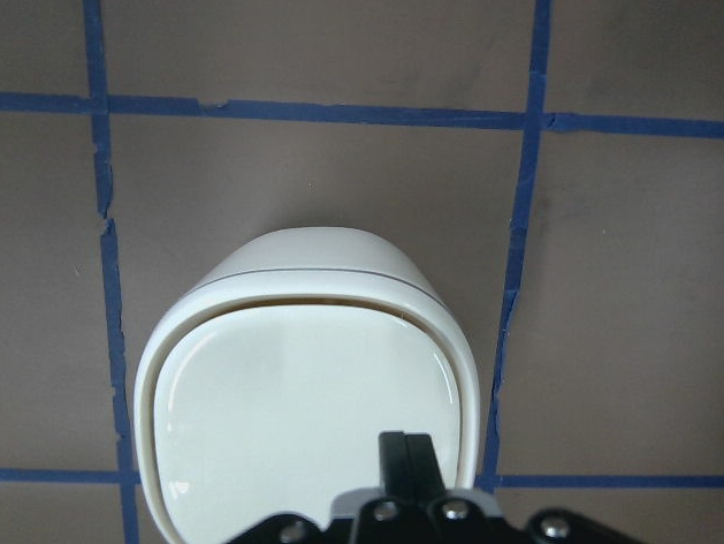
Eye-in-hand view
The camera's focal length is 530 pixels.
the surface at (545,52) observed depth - 29 cm
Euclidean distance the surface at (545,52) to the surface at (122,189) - 25 cm
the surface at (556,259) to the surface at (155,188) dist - 24 cm
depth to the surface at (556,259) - 33 cm
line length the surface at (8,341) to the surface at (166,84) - 19 cm
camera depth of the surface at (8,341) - 33 cm
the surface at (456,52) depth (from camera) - 29 cm
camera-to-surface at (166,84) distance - 29 cm
